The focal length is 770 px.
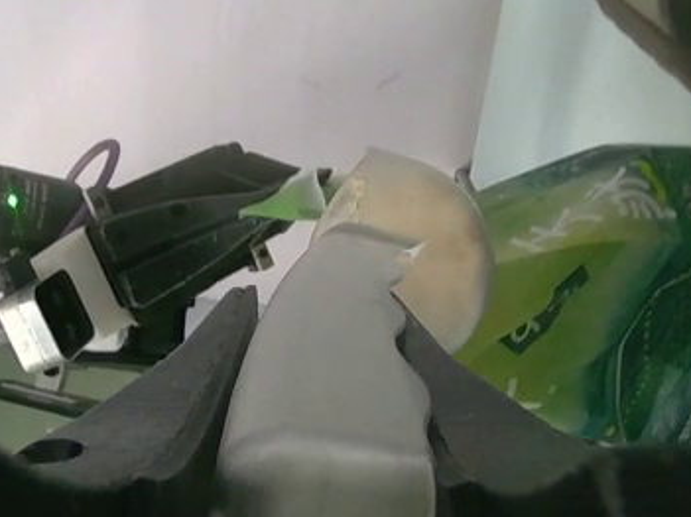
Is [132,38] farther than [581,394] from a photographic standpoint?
Yes

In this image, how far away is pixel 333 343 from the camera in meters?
0.11

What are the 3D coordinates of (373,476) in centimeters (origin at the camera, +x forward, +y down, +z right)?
(8.1, 2.2, 0.3)

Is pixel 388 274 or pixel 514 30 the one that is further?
pixel 514 30

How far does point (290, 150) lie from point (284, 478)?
3.181ft

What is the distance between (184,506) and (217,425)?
0.02m

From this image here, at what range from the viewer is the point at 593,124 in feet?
2.14

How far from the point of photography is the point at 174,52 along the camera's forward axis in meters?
0.95

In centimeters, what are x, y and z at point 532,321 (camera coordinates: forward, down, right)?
(29.7, 2.3, 7.1)

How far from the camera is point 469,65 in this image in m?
0.98

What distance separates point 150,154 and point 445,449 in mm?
1000

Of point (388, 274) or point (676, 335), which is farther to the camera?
point (676, 335)

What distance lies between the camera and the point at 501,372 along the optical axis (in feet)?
1.01

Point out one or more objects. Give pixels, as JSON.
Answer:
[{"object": "clear scoop", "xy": [331, 419]}]

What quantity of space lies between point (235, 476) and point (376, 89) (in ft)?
3.11

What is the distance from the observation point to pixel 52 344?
1.270 ft

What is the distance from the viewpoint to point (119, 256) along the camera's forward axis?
1.327 ft

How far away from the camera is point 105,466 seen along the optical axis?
6.6 cm
